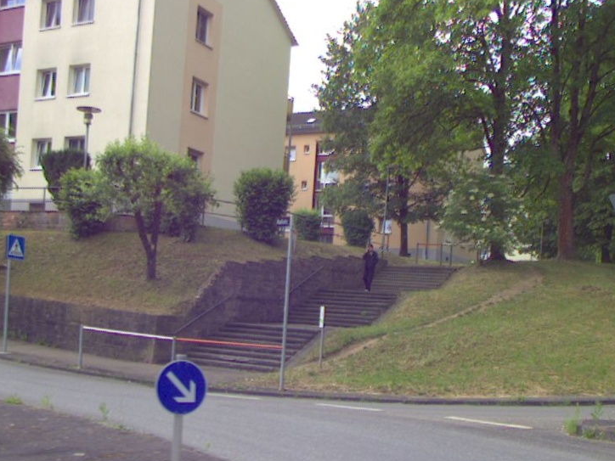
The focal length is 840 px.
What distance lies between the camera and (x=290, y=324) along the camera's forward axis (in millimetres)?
23724

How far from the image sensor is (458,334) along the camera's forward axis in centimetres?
2285

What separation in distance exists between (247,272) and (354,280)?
838cm

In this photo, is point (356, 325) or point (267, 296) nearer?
point (356, 325)

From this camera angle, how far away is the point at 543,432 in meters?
11.5

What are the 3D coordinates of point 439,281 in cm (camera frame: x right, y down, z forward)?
(507, 192, 3295)

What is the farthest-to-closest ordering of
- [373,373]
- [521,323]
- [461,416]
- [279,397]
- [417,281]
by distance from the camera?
[417,281], [521,323], [373,373], [279,397], [461,416]

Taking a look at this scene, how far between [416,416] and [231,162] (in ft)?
80.0

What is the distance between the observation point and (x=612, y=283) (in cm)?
3039

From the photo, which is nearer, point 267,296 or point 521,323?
point 521,323

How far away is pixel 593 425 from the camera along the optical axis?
1158cm

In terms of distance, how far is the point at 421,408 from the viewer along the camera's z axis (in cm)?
1434

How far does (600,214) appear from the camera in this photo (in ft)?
200

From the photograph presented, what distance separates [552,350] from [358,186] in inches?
1249

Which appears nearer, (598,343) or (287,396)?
(287,396)

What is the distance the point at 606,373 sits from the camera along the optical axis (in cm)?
2030

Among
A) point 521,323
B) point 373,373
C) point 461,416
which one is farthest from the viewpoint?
point 521,323

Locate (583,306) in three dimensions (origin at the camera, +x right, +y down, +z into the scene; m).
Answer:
(8.59, 2.31, 27.10)

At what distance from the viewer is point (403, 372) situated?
19963 mm

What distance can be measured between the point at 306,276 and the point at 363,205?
1056 inches

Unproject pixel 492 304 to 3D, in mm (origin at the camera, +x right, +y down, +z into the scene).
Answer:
(5761, 2252, 26822)

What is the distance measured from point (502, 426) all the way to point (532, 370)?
27.9ft

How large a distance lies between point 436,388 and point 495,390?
4.13ft
